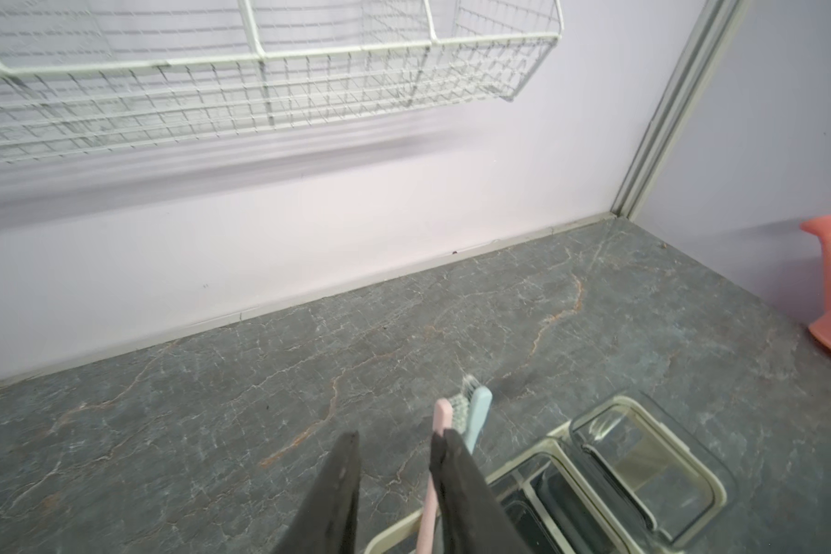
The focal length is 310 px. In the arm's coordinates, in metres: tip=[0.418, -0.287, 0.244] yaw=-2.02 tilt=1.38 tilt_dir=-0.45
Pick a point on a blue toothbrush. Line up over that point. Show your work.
Blue toothbrush: pixel (478, 414)
Going straight down, the gripper lands: below the image
Error right in the image ≈ 0.045 m
Error up in the image ≈ 0.042 m
Image right, in the arm's axes = (cos(yaw), sin(yaw)) = (cos(-2.02), sin(-2.02)) = (-0.434, -0.901)
Image up, in the arm's axes = (-sin(yaw), cos(yaw)) = (0.901, -0.434)
Move = error right * image right + error up * image up = 0.045 * (-0.434, -0.901) + 0.042 * (0.901, -0.434) = (0.018, -0.059) m
Target = tip + move = (0.418, -0.287) + (0.018, -0.059) = (0.436, -0.346) m
Length of the move = sqrt(0.018^2 + (-0.059)^2) = 0.062 m
Already lined up (within 0.02 m)? 0.062 >= 0.02, so no
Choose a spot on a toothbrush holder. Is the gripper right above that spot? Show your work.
Toothbrush holder: pixel (568, 465)
Going straight down, the gripper lands: below the image
Error right in the image ≈ 0.119 m
Error up in the image ≈ 0.047 m
Image right, in the arm's axes = (cos(yaw), sin(yaw)) = (cos(-2.02), sin(-2.02)) = (-0.434, -0.901)
Image up, in the arm's axes = (-sin(yaw), cos(yaw)) = (0.901, -0.434)
Move = error right * image right + error up * image up = 0.119 * (-0.434, -0.901) + 0.047 * (0.901, -0.434) = (-0.009, -0.128) m
Target = tip + move = (0.418, -0.287) + (-0.009, -0.128) = (0.409, -0.415) m
Length of the move = sqrt((-0.009)^2 + (-0.128)^2) = 0.128 m
Lined up (within 0.02 m)? 0.128 >= 0.02, so no
